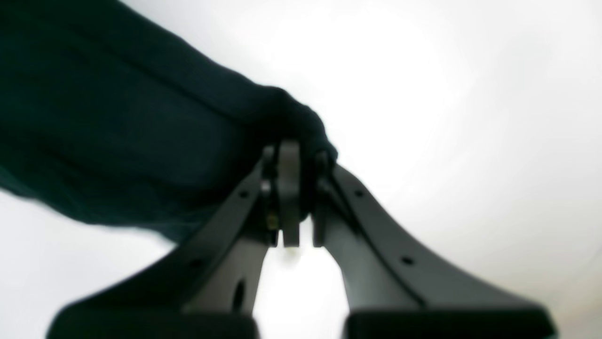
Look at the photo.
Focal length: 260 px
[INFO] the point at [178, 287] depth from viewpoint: 5.0cm
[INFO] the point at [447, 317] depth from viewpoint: 3.7cm
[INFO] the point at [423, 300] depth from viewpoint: 4.7cm
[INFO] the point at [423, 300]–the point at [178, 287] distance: 4.6cm
